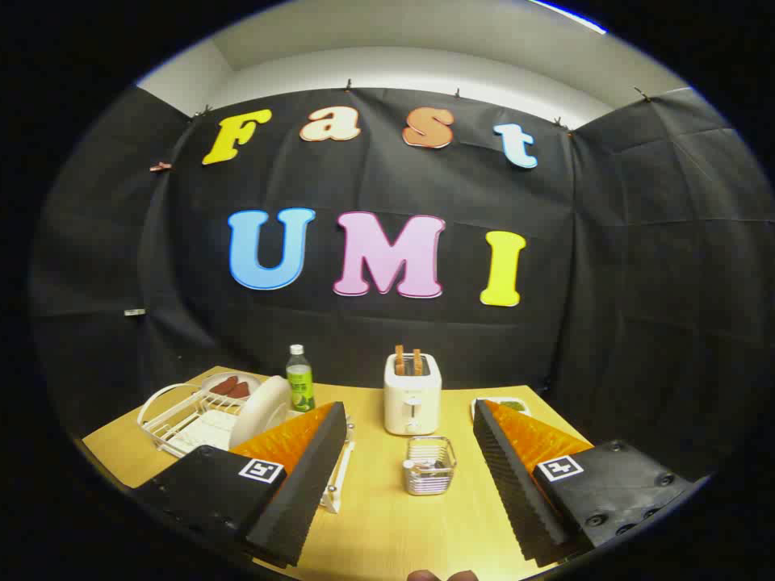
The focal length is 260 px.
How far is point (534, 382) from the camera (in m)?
0.98
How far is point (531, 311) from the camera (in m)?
0.93
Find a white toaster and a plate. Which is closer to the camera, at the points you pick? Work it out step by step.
White toaster: pixel (410, 390), depth ~ 49.9 cm
Plate: pixel (216, 378), depth ~ 60.4 cm
Depths: 49.9 < 60.4
Closer to the camera: white toaster
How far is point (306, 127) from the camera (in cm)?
71.5
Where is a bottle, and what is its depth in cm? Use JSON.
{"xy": [299, 369], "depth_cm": 54.4}
